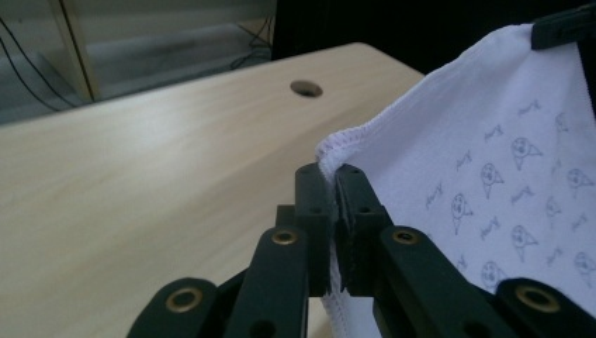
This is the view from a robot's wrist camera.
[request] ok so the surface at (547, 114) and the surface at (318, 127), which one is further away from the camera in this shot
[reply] surface at (318, 127)
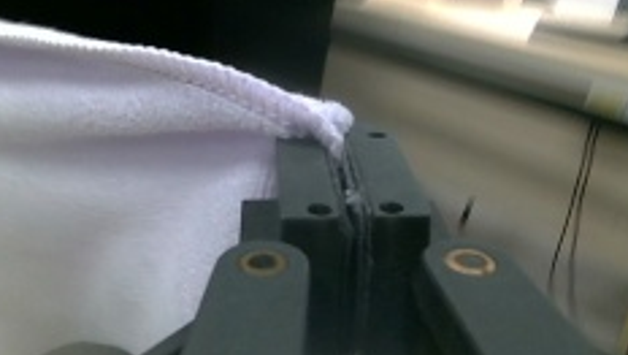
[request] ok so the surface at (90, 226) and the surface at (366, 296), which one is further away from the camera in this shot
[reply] surface at (90, 226)
